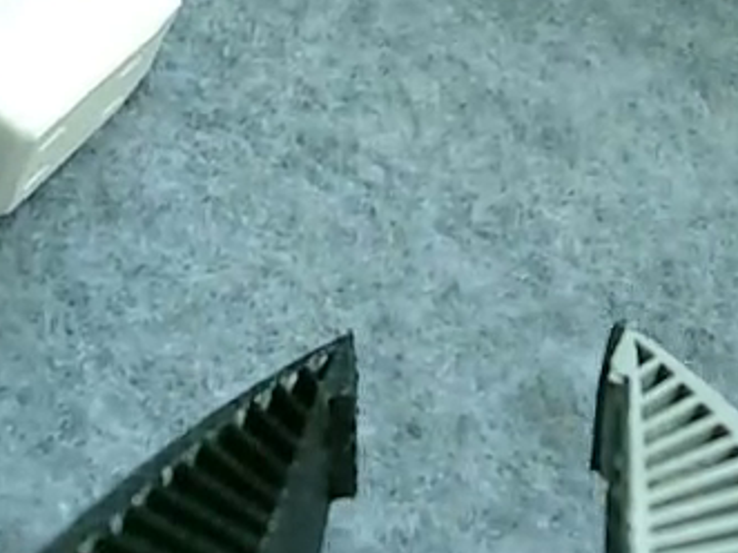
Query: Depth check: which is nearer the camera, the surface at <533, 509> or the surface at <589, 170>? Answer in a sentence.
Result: Comparing the surface at <533, 509> with the surface at <589, 170>, the nearer to the camera is the surface at <533, 509>.
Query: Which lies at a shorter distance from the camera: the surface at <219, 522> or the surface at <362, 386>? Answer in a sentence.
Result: Weighing the surface at <219, 522> against the surface at <362, 386> for camera distance, the nearer is the surface at <219, 522>.
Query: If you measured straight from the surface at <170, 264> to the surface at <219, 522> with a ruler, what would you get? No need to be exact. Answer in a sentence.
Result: The 3D distance between the surface at <170, 264> and the surface at <219, 522> comes to 10 cm.
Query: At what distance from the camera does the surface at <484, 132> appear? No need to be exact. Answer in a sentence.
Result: The distance between the lens and the surface at <484, 132> is 22 cm.
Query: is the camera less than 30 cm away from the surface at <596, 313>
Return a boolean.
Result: true
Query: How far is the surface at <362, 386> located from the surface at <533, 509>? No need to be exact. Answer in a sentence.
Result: A straight line from the surface at <362, 386> to the surface at <533, 509> would be 4 cm long.
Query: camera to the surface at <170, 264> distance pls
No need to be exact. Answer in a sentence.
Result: Judging by eye, the surface at <170, 264> is 19 cm from the camera.
